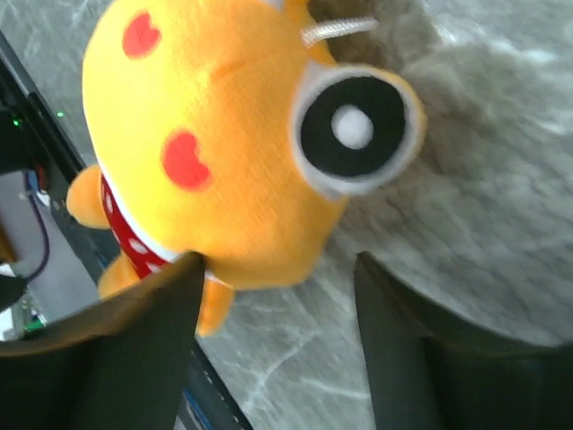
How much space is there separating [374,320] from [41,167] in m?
0.434

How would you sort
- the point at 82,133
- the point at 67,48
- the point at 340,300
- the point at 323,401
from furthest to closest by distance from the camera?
the point at 82,133 → the point at 67,48 → the point at 323,401 → the point at 340,300

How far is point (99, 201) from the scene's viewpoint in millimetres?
229

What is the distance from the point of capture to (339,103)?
11.2cm

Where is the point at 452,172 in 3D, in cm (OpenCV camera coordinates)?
(5.9, -1.5, 14.7)

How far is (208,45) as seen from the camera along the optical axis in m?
0.117

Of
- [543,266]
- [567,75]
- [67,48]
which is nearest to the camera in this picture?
[567,75]

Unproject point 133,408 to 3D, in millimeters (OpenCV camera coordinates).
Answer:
(-31, 39, 85)

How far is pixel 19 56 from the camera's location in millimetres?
400

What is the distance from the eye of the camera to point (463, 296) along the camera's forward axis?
0.528 feet

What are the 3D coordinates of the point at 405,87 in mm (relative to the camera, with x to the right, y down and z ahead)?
(31, -33, 109)

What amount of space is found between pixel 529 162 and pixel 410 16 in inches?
2.40

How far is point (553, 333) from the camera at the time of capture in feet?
0.466

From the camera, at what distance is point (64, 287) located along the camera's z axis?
1.910 ft

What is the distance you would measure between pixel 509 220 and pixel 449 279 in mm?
35

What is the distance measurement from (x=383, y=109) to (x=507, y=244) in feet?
0.233

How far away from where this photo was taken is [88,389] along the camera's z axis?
67 millimetres

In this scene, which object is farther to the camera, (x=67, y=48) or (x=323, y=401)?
(x=67, y=48)

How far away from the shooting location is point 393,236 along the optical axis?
174 millimetres

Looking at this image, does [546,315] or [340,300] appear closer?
[546,315]

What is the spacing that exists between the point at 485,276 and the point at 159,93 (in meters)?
0.128

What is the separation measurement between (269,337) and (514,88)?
0.202 metres

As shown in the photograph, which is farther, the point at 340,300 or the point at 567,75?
the point at 340,300
